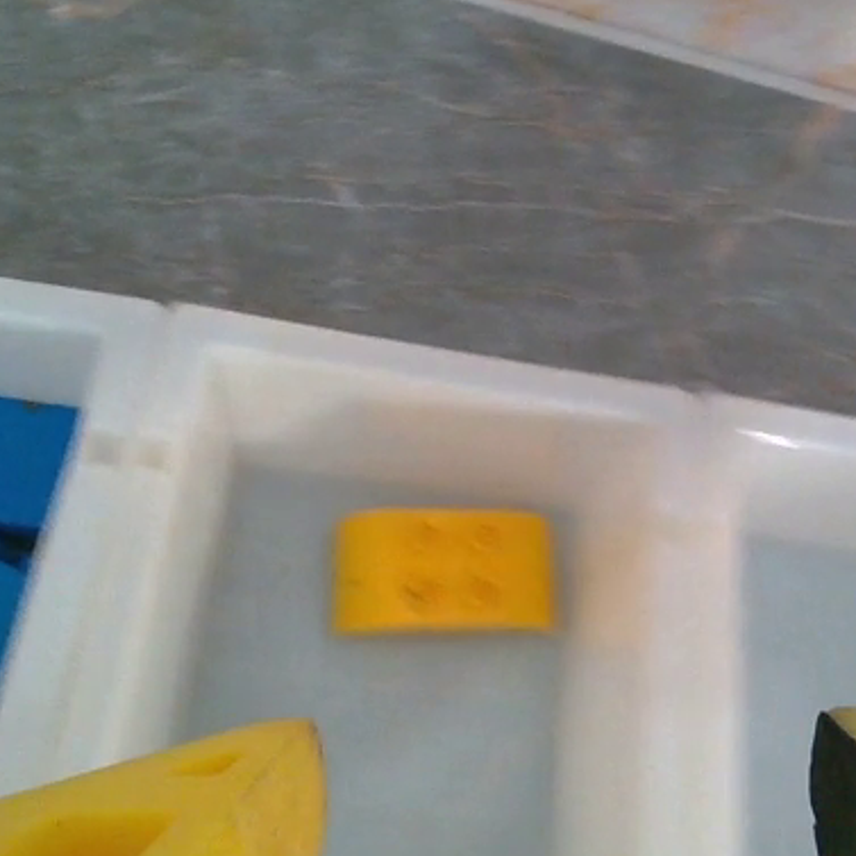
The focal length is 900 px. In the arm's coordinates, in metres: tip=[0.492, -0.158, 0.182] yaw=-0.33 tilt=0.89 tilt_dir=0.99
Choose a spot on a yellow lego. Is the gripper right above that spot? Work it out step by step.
Yellow lego: pixel (443, 568)
Spot straight below the gripper: (399, 787)
Offset right in the image ≈ 0.006 m
Offset up in the image ≈ 0.055 m
Image right, in the arm's axes = (cos(yaw), sin(yaw)) = (cos(-0.33), sin(-0.33)) = (0.946, -0.324)
Image up, in the arm's axes = (-sin(yaw), cos(yaw)) = (0.324, 0.946)
Move = offset right × image right + offset up × image up = 0.006 × (0.946, -0.324) + 0.055 × (0.324, 0.946) = (0.023, 0.050) m
Target = tip + move = (0.492, -0.158) + (0.023, 0.050) = (0.515, -0.108) m
Distance to move = √(0.023² + 0.050²) = 0.055 m
Lined up (within 0.02 m)? 0.055 ≥ 0.02, so no
